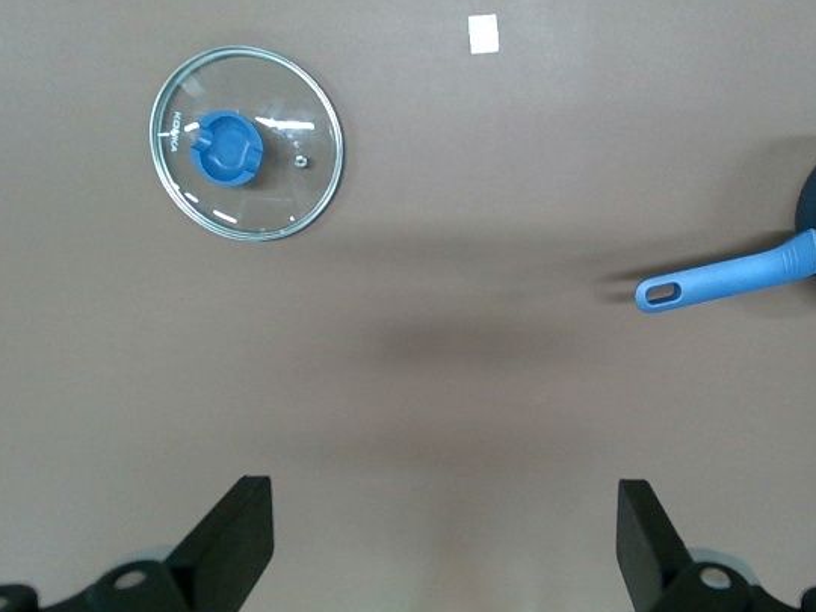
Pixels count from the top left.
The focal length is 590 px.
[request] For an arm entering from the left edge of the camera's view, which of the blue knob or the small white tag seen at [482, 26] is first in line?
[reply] The blue knob
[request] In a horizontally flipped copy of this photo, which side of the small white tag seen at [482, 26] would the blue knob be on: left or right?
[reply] Right
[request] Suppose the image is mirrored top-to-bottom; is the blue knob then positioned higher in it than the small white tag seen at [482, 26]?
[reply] Yes
